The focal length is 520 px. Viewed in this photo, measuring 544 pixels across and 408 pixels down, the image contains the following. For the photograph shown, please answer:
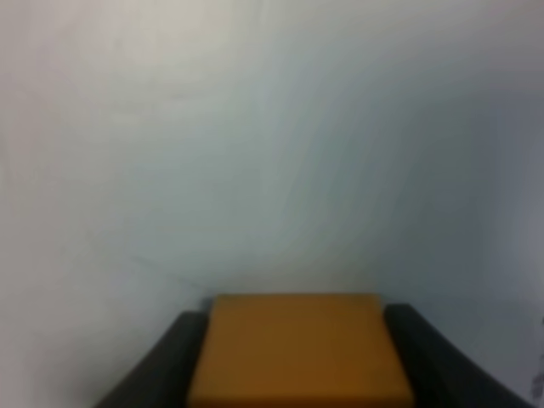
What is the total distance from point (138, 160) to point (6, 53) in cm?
3.6

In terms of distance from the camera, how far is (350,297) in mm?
131

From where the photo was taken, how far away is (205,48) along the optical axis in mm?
115

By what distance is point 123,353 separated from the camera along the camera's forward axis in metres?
0.110

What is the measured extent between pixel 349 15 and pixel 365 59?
0.39 inches

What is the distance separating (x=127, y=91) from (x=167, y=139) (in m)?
0.014

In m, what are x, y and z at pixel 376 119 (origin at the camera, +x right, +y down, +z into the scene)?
(0.024, -0.020, 0.120)

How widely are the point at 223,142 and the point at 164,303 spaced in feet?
0.141

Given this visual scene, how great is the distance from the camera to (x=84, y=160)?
12.2cm

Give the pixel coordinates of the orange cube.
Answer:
(297, 348)

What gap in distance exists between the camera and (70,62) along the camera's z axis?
0.116 m

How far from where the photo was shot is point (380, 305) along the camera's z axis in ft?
0.423

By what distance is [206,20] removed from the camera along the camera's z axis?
0.374 feet

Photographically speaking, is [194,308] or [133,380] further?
[194,308]

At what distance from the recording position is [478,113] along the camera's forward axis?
0.392 ft

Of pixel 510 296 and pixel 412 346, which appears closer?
pixel 412 346

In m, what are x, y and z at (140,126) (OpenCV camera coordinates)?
(-0.031, -0.018, 0.120)
